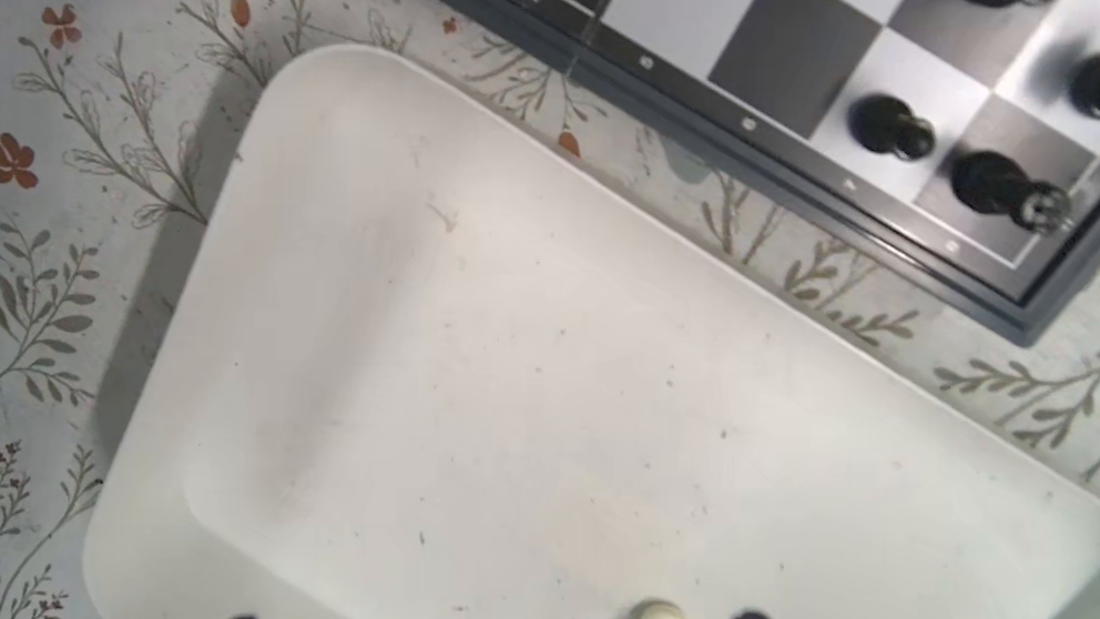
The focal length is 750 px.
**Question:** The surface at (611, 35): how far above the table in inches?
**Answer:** Roughly 0.8in.

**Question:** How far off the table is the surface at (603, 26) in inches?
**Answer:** Roughly 0.8in.

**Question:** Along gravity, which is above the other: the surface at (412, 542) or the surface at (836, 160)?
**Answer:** The surface at (836, 160).

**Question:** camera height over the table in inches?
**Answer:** Roughly 7.9in.

